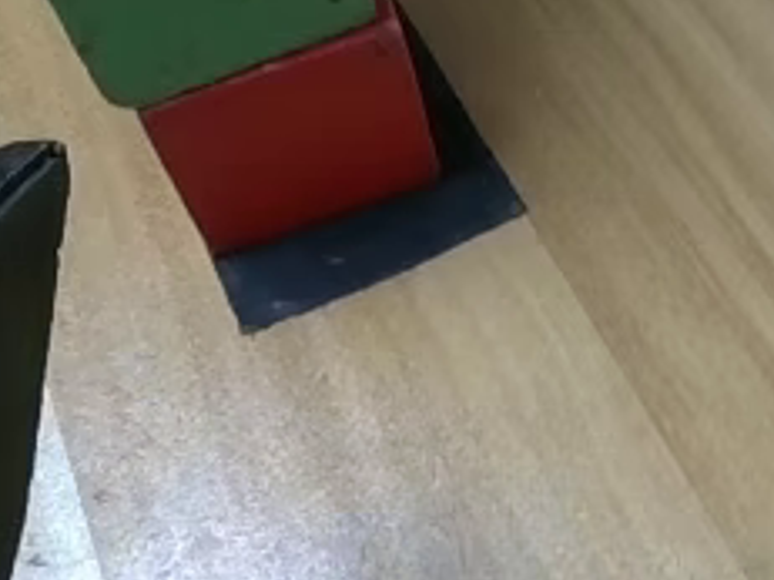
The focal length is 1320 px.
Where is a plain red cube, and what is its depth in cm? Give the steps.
Position in the image: (316, 135)
Edges: (182, 200), (415, 73)
Apparent size = √((415 - 182)² + (200 - 73)²) = 265 px
Real size ≈ 4.0 cm
Distance = focal length × real size / apparent size = 1320 × 4.0 / 265 = 19.9 cm
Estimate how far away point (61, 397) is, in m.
0.21
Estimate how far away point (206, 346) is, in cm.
20.6
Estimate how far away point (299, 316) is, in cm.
20.6
